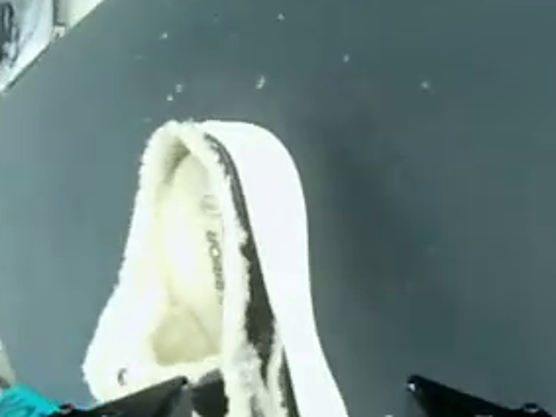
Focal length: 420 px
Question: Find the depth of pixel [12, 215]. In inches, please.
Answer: about 17.0 in

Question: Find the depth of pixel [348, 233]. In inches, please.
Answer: about 8.1 in

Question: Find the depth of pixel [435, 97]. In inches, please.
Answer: about 6.7 in

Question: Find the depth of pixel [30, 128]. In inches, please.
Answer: about 14.7 in

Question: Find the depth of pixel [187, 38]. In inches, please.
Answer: about 9.5 in

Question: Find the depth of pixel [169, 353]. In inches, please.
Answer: about 7.9 in

